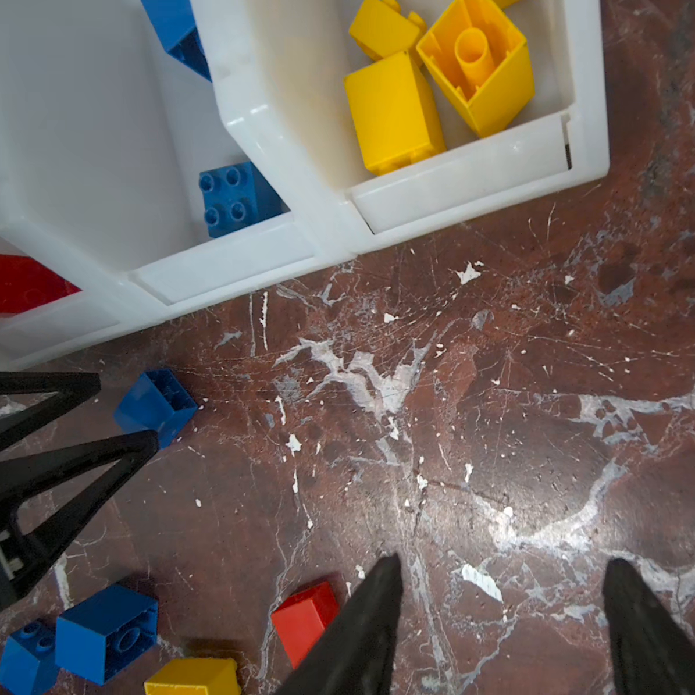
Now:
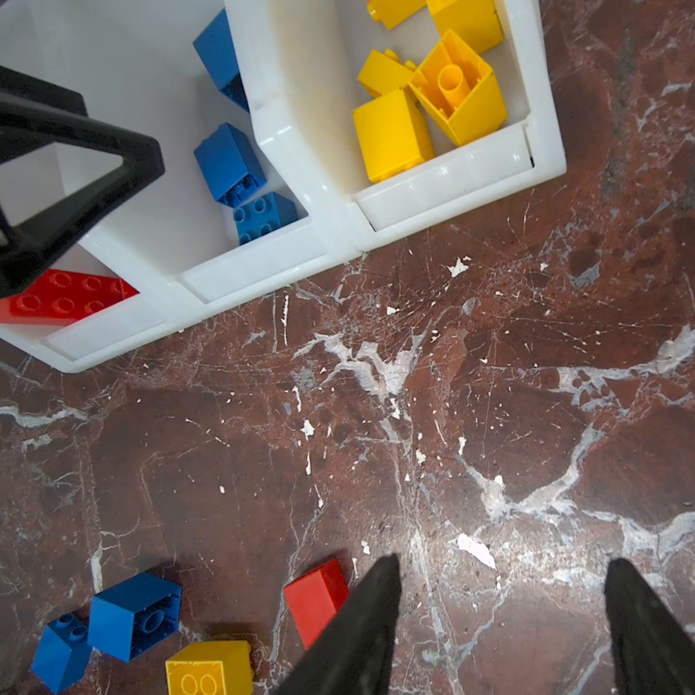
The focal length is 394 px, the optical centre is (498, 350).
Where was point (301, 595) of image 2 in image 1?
[291, 621]
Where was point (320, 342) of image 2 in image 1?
[306, 348]
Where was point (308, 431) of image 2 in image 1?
[294, 446]
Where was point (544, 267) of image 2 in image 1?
[569, 280]
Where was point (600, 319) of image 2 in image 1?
[631, 344]
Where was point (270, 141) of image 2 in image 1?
[240, 121]
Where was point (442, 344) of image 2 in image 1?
[448, 360]
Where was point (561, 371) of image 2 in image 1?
[583, 400]
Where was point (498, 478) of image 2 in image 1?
[508, 509]
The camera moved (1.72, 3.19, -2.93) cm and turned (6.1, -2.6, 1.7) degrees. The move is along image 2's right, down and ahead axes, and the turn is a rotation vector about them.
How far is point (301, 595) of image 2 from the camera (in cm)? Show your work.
Same point in image 1: (291, 621)
Lens distortion: small, but non-square pixels can throw off triangulation
Depth by eye ≈ 24.5 cm
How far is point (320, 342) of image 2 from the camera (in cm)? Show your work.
Same point in image 1: (306, 348)
Lens distortion: small
With the camera's turn undone = (306, 348) rotated by (-6.1, 2.6, -1.7) degrees = (327, 395)
Shift in y = 395 − 342 = 53 px
Pixels from centre = 395 − 350 = 45 px
Depth = (focal length × move down − pixels from centre × move ahead) ÷ shift = (394 × 3.19 − 45 × (-2.93)) ÷ 53 = (1256.86 − (-131.85)) ÷ 53 = 1388.71 ÷ 53 = 26.2 cm
